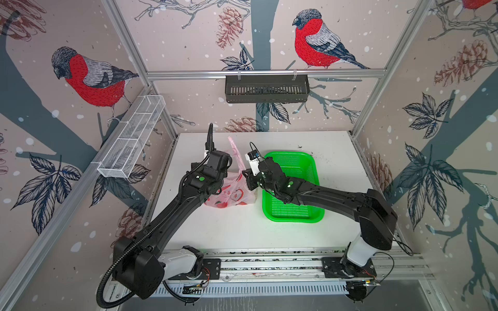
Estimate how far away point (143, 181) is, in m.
0.959
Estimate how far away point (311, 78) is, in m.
1.019
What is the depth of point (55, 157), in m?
0.549
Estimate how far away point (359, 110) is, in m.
1.166
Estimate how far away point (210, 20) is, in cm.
82.0
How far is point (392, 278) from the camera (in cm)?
70.4
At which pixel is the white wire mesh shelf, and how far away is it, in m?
(131, 135), 0.810 m
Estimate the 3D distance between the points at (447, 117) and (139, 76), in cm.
129.7
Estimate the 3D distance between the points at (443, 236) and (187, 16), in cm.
129.7
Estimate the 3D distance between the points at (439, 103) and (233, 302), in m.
1.031
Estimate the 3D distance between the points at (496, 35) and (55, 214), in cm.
131.7
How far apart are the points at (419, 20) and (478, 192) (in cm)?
69.5
